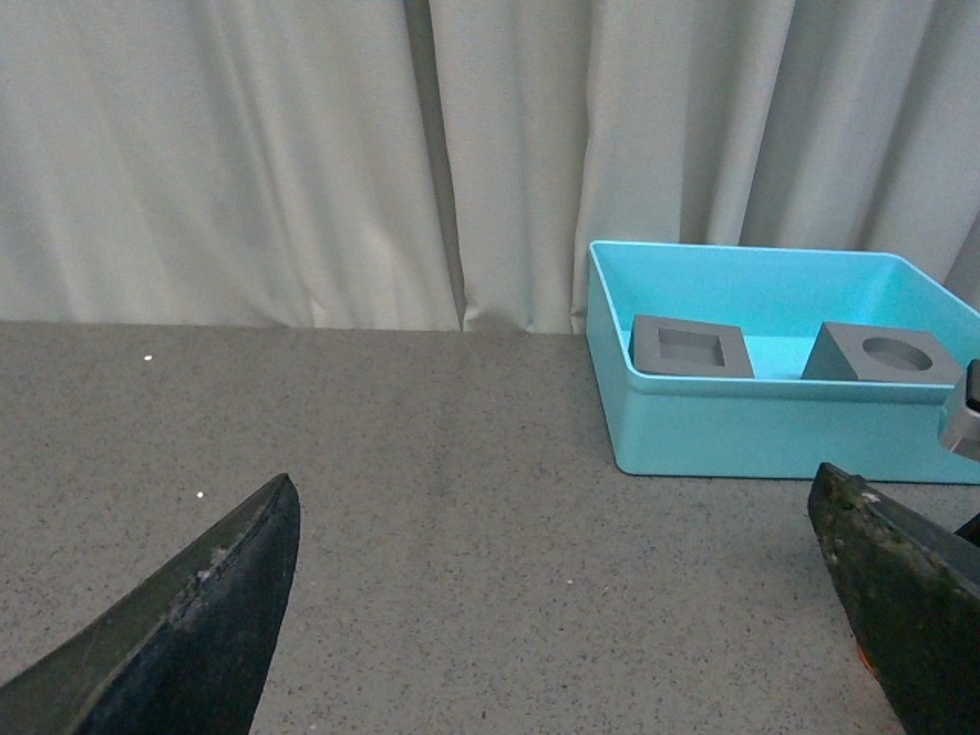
1. With 8 inches more along my pointing direction, would I still be short of the box at x=734, y=431? Return a boolean.
True
2. What side-to-side motion aligns the claw with the box at x=734, y=431? Use inches.
Right: 6.7 inches.
